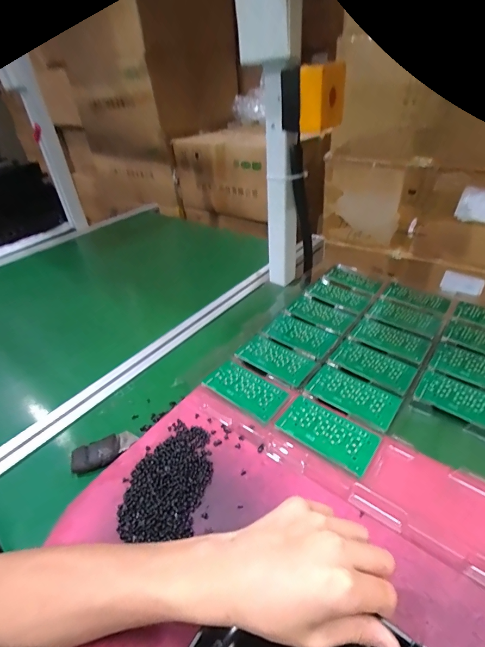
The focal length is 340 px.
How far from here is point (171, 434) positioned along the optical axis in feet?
1.353

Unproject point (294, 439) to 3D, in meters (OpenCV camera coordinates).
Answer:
(0.060, 0.132, 0.390)

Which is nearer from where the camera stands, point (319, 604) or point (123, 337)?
point (319, 604)

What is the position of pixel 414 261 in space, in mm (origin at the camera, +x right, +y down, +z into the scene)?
(514, -186, 1027)

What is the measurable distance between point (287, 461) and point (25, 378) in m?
0.905

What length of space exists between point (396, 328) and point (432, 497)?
0.265 metres

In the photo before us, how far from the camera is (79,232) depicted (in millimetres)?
1020

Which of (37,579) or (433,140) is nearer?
(37,579)

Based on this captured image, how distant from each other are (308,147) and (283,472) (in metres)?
1.081

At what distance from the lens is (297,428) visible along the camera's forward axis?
1.307ft

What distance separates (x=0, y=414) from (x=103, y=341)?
358 mm

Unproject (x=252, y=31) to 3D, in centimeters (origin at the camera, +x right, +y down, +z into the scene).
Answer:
(1.3, -38.6, 45.3)

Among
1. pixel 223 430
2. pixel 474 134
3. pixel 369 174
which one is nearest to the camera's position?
pixel 223 430

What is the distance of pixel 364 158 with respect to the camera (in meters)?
0.941

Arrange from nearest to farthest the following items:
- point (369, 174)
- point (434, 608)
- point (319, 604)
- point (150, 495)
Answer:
1. point (319, 604)
2. point (434, 608)
3. point (150, 495)
4. point (369, 174)

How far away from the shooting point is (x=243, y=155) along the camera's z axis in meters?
1.186

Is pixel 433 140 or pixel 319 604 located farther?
pixel 433 140

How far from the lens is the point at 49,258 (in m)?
0.897

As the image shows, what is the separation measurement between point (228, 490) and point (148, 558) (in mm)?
115

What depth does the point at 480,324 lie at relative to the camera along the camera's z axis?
53.9 centimetres

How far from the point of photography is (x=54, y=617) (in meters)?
0.237

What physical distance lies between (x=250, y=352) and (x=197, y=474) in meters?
0.191

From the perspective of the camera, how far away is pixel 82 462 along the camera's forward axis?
38.9 centimetres
